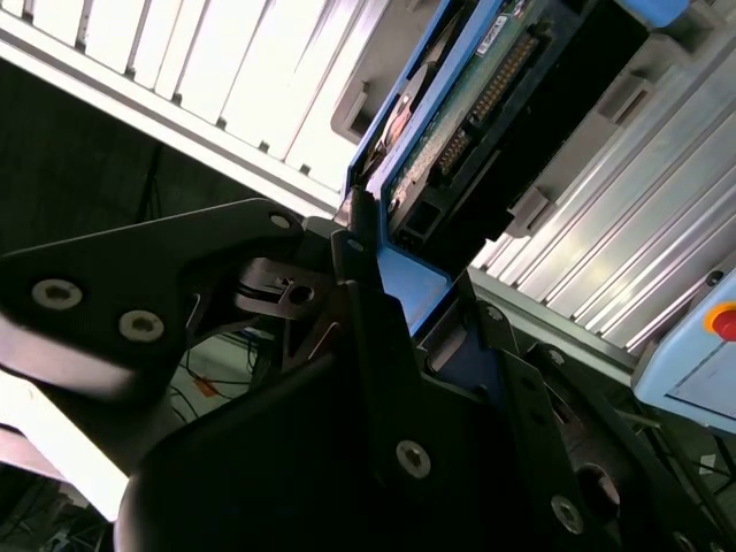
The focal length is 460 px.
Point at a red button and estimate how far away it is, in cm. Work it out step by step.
Position in the image: (725, 324)
Edges: (724, 311), (724, 339)
Span in pixels = 339 - 311 = 28 px
Real span ≈ 2.6 cm
Distance = focal length * real span / span in pixels = 460 * 2.6 / 28 = 42.7 cm
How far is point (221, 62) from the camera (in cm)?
36.0
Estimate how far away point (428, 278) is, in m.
0.136
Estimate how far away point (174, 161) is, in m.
1.239
